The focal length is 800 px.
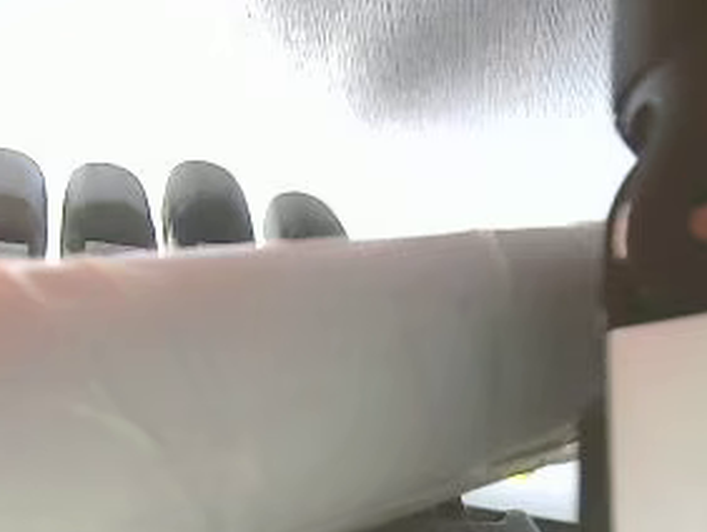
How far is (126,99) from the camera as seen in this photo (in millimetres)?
201

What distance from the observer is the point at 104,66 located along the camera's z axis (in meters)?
0.192

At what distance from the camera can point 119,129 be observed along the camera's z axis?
21.2cm

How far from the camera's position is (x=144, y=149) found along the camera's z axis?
217mm

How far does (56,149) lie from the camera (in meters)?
0.224

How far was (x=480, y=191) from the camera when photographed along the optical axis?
20.6 cm
